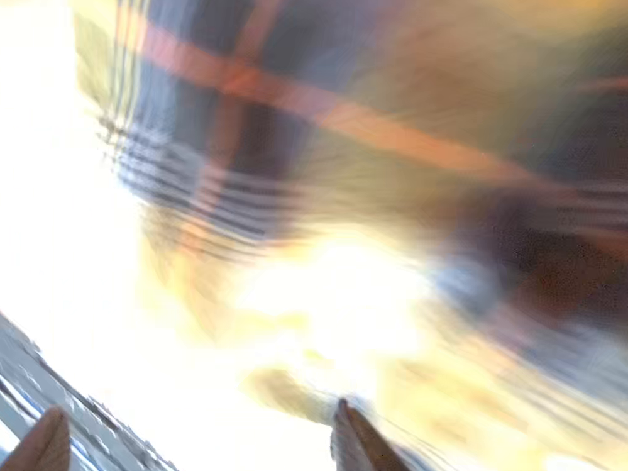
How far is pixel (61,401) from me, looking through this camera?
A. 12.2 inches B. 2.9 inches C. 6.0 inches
A
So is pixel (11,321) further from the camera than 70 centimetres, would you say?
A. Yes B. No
B
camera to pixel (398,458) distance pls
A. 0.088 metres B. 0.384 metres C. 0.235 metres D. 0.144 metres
A
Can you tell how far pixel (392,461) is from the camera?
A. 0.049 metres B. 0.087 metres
B
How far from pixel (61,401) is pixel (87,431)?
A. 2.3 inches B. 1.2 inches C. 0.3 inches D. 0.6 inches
B
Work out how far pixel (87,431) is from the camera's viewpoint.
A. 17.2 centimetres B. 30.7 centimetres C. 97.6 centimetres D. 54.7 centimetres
B
